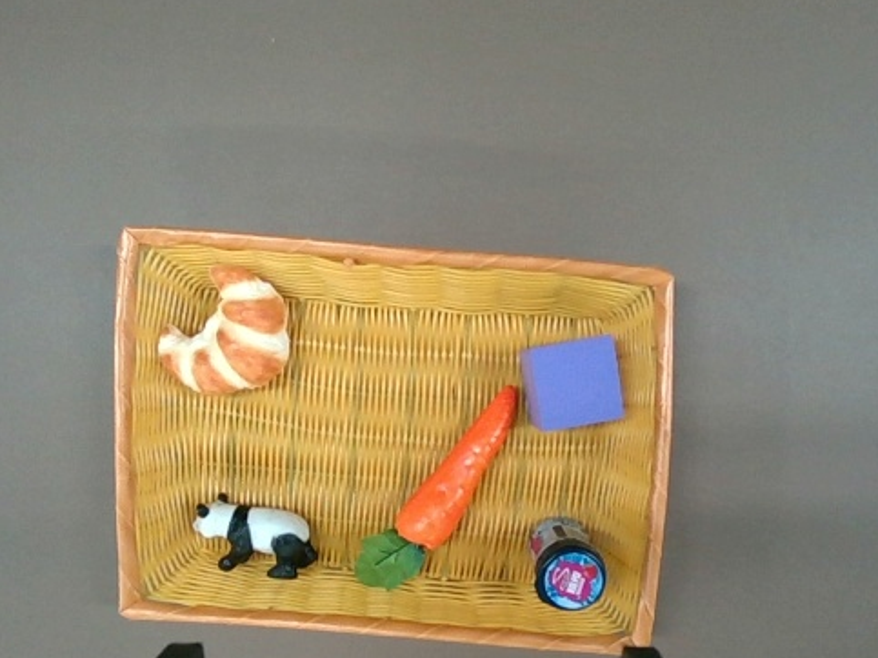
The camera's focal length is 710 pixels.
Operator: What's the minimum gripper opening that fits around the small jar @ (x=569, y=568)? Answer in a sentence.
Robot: That'd be about 4.6 centimeters.
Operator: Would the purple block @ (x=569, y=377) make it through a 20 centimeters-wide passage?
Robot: yes
